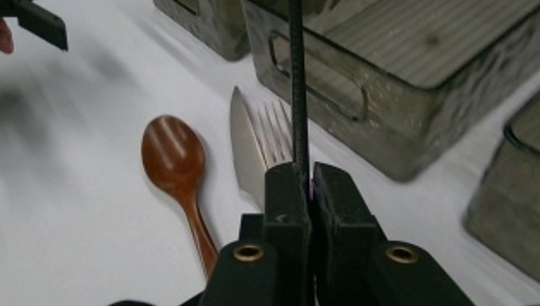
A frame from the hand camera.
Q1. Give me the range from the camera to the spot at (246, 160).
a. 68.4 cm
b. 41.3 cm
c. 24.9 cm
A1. c. 24.9 cm

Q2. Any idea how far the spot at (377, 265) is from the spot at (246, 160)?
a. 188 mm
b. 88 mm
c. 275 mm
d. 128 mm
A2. a. 188 mm

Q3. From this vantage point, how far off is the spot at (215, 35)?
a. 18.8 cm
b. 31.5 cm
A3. b. 31.5 cm

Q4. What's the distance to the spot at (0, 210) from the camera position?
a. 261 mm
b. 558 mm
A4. a. 261 mm

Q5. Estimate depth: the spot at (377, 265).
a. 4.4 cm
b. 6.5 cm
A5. b. 6.5 cm

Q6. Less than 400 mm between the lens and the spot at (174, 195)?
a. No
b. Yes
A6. b. Yes

